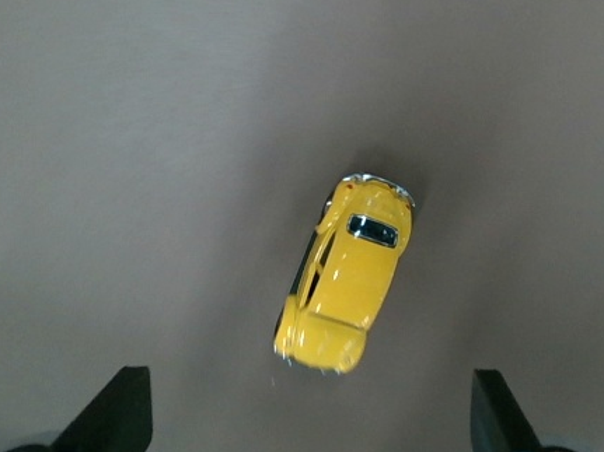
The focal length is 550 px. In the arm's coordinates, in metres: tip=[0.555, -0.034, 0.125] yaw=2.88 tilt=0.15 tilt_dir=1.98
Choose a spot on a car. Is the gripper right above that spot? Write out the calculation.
Car: pixel (346, 274)
Where the gripper would land: (305, 255)
Error right in the image: about 0.019 m
Error up in the image: about -0.005 m
Image right, in the arm's axes = (cos(yaw), sin(yaw)) = (cos(2.88), sin(2.88)) = (-0.966, 0.259)
Image up, in the arm's axes = (-sin(yaw), cos(yaw)) = (-0.259, -0.966)
Move = error right * image right + error up * image up = 0.019 * (-0.966, 0.259) + (-0.005) * (-0.259, -0.966) = (-0.017, 0.010) m
New position = tip + move = (0.555, -0.034) + (-0.017, 0.010) = (0.538, -0.024) m
Distance to move = sqrt((-0.017)^2 + 0.010^2) = 0.01972 m
Lined up (within 0.02 m)? 0.01972 < 0.02, so yes
